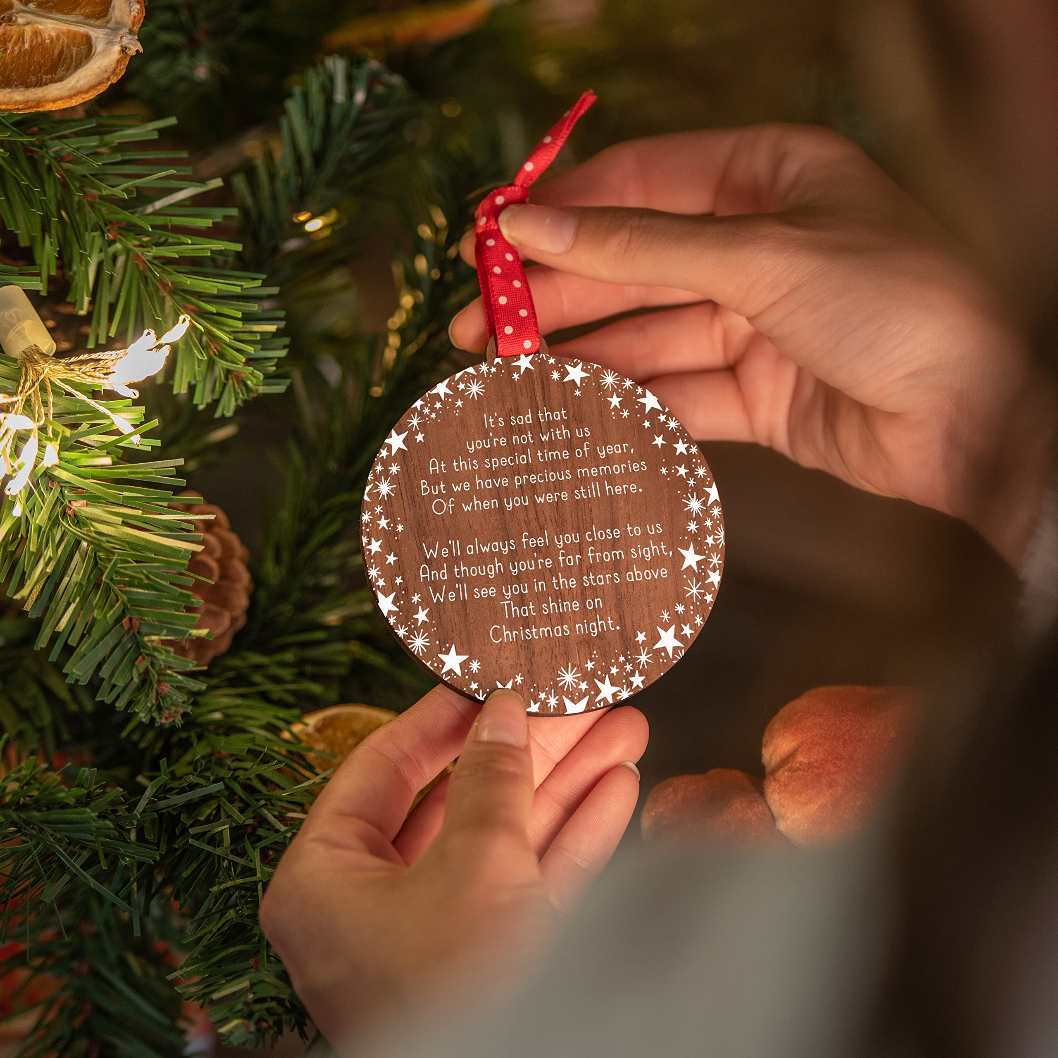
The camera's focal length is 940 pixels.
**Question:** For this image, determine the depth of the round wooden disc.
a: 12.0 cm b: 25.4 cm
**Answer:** b

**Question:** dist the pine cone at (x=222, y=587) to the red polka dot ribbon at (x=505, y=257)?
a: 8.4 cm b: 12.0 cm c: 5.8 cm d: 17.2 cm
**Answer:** b

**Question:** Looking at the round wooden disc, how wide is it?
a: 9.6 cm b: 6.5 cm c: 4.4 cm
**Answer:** a

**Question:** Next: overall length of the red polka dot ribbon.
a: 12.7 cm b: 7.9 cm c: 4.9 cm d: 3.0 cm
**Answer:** b

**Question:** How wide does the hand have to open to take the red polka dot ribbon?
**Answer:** 1.2 cm

